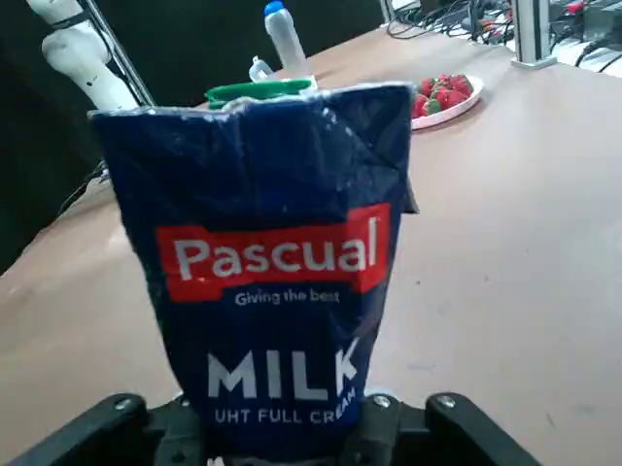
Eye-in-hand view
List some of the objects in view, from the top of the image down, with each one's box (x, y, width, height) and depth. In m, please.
clear bottle with blue cap: [264, 1, 48, 78]; 1.128 m
red strawberry: [436, 74, 16, 14]; 0.659 m
red strawberry: [451, 75, 22, 22]; 0.620 m
white plate: [411, 76, 73, 54]; 0.580 m
red strawberry: [418, 78, 17, 19]; 0.669 m
green container: [205, 80, 107, 30]; 0.095 m
red strawberry: [442, 90, 25, 20]; 0.591 m
red strawberry: [422, 99, 19, 17]; 0.598 m

